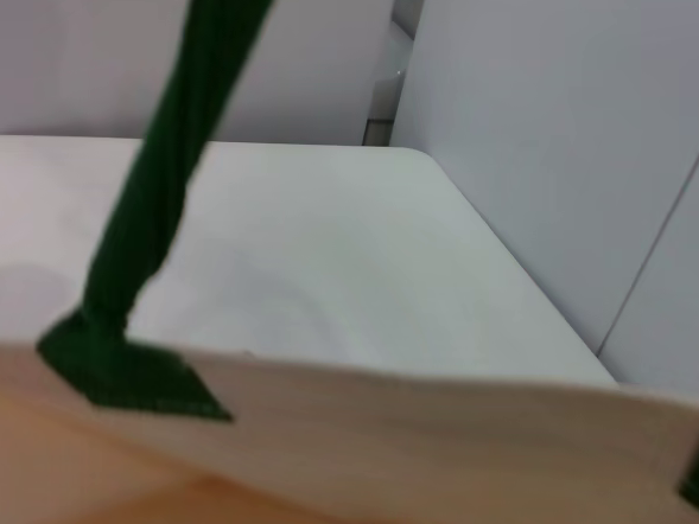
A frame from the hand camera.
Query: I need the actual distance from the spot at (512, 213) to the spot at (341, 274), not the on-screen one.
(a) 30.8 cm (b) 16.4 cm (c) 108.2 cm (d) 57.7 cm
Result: (b)
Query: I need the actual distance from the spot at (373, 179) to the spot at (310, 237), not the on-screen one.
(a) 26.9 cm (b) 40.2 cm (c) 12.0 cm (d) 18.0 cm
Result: (c)
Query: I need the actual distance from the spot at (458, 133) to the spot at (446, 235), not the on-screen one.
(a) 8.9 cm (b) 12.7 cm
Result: (b)
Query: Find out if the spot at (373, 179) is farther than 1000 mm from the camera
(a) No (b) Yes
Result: (a)
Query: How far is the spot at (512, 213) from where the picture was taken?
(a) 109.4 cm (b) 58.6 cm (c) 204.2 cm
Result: (b)
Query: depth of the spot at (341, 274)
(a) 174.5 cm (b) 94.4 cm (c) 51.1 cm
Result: (c)
